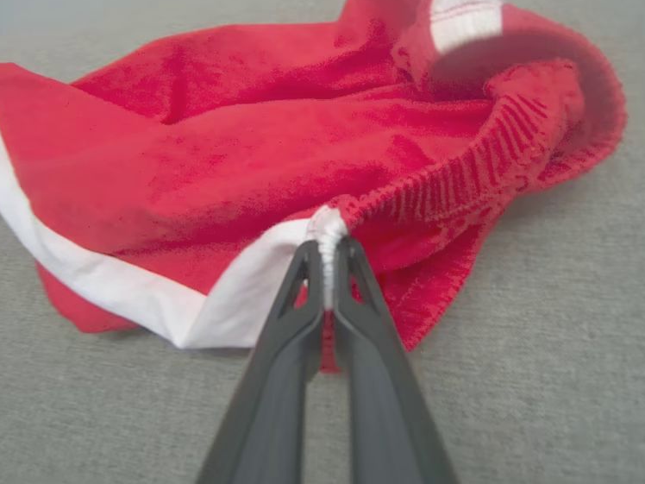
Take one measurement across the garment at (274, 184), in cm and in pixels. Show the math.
Real span ~ 22.4 cm
Endpoints: (21, 241), (624, 107)
Span in pixels = sqrt((624 - 21)**2 + (241 - 107)**2) = 618 px
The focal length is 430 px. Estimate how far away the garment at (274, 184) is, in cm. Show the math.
Distance from the camera = focal length * real span / span in pixels = 430 * 22.4 / 618 = 15.6 cm
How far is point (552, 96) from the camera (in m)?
0.127
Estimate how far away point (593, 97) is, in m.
0.138
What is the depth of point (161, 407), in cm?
14.9
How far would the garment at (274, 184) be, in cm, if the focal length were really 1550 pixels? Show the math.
Distance from the camera = focal length * real span / span in pixels = 1550 * 22.4 / 618 = 56.2 cm
